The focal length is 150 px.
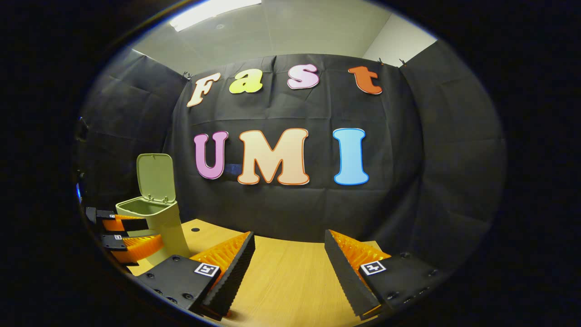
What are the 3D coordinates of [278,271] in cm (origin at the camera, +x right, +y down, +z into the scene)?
(-4.7, 45.1, 41.7)

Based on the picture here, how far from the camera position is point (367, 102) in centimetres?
65.4

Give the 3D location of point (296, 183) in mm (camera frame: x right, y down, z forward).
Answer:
(25, 85, 686)

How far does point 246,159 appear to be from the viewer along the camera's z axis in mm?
734

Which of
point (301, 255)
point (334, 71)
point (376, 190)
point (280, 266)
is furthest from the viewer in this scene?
point (334, 71)

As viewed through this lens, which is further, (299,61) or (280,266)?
(299,61)

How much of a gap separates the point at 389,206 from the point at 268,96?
0.973m

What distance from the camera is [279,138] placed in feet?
2.342

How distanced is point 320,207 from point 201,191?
719mm

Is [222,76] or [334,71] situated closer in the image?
[334,71]

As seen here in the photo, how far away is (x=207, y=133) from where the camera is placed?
0.784 m

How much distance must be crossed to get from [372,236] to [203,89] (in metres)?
1.618

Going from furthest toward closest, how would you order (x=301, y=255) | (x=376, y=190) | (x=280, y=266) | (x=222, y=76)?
(x=222, y=76) > (x=376, y=190) > (x=301, y=255) > (x=280, y=266)

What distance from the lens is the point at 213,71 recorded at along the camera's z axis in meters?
0.832

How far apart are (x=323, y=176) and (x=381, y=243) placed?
586 mm

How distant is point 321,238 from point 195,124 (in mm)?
1134

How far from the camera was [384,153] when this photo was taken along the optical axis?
617 mm

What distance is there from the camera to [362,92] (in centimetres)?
66.3

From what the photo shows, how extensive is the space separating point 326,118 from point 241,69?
79.1 cm

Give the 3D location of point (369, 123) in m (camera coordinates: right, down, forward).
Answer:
(0.409, -0.263, 0.643)

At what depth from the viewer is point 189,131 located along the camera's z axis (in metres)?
0.816

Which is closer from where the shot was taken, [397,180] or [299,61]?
[397,180]

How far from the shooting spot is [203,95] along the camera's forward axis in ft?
2.667
